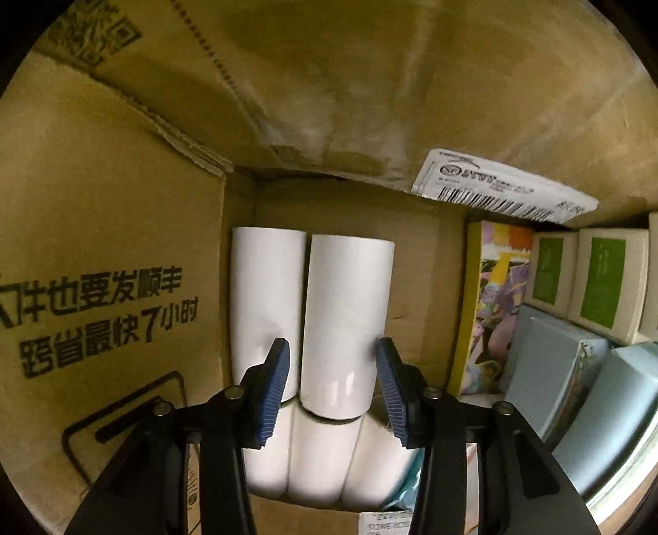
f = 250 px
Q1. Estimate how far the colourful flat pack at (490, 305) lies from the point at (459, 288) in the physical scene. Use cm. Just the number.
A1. 2.4

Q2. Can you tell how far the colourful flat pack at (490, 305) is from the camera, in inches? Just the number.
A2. 5.5

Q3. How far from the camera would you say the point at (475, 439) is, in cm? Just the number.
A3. 6.1

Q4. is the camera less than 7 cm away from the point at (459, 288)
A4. No.

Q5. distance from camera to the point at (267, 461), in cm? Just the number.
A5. 13.7

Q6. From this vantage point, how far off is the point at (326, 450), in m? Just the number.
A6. 0.133

